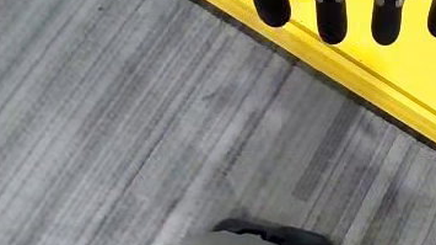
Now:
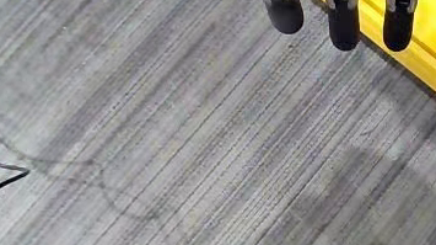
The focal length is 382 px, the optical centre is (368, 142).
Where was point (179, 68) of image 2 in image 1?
out of view
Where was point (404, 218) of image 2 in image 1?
[263, 177]
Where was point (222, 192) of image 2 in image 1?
[42, 186]
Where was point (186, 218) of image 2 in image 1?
out of view
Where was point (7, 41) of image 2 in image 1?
out of view
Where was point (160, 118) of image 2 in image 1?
out of view
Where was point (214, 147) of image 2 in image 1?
[21, 135]
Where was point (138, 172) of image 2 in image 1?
out of view
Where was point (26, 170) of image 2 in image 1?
out of view
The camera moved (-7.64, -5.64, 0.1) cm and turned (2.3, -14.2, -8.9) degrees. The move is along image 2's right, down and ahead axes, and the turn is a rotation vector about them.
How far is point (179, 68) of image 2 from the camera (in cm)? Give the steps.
Match in image 1: out of view, so can't triangulate
Depth by eye: about 64.7 cm
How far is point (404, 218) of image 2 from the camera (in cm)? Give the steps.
Match in image 1: (263, 177)
Lens distortion: small
Without the rotation = (263, 177) rotated by (-2.3, 14.2, 8.9) degrees = (355, 182)
Parallax in x = 355 - 404 = -49 px
Pixels from centre = 355 - 368 = -13 px
Depth = (focal length * move right - pixels from centre * move ahead) / parallax = (382 * (-7.64) - (-13) * 0.1) / (-49) = (-2918.48 - (-1.3)) / (-49) = -2917.18 / (-49) = 59.5 cm
